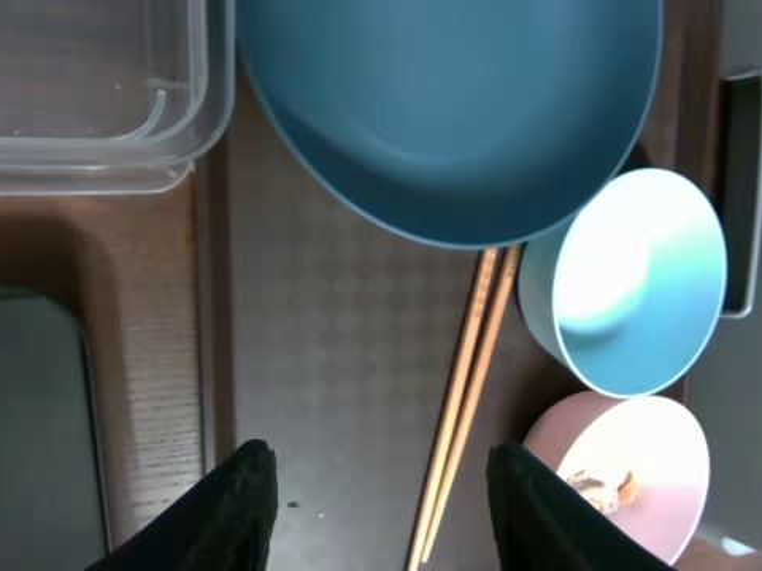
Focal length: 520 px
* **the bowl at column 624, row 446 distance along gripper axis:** 6.8 in
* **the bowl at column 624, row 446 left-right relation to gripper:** right
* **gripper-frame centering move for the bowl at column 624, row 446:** 6.0 in to the right / 6.2 in down
